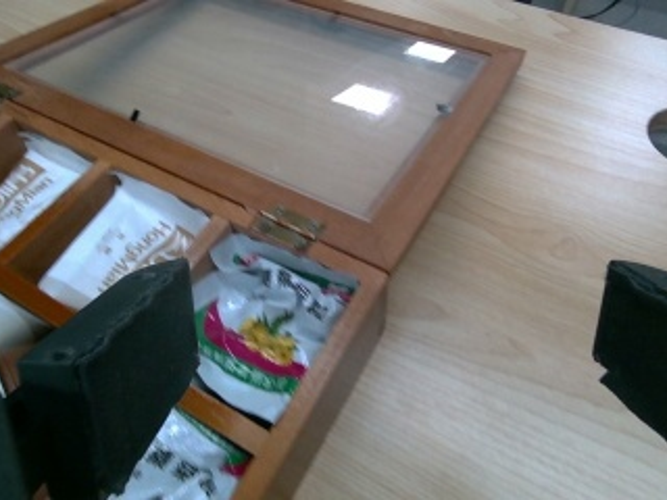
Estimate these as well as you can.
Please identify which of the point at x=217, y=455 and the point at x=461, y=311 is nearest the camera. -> point at x=217, y=455
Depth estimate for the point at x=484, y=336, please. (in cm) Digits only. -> 19.6
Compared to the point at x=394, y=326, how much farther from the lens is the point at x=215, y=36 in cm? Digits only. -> 12.2
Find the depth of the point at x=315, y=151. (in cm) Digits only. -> 25.9
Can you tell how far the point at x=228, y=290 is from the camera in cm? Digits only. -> 17.1
